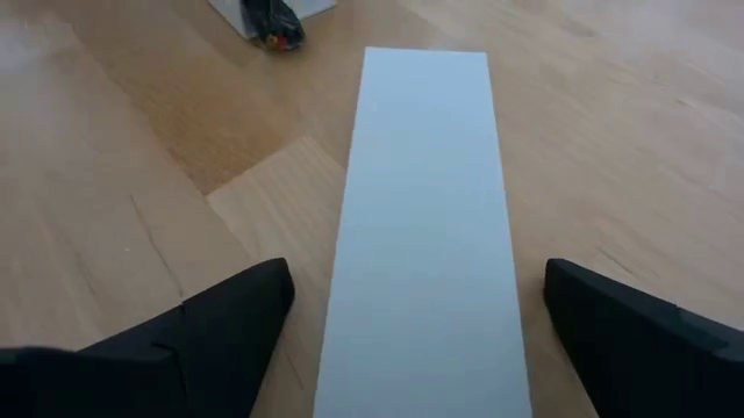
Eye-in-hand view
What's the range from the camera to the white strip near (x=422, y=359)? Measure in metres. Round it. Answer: about 0.09 m
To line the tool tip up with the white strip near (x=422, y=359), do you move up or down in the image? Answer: down
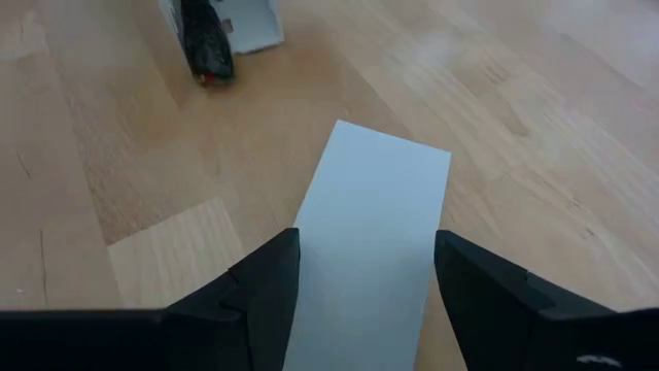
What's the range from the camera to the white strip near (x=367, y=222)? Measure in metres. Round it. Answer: about 0.12 m
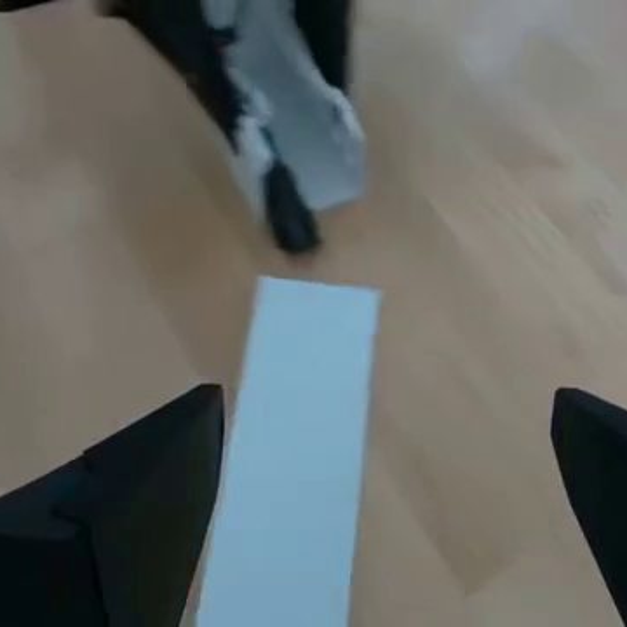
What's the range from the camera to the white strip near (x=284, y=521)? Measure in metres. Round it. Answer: about 0.21 m
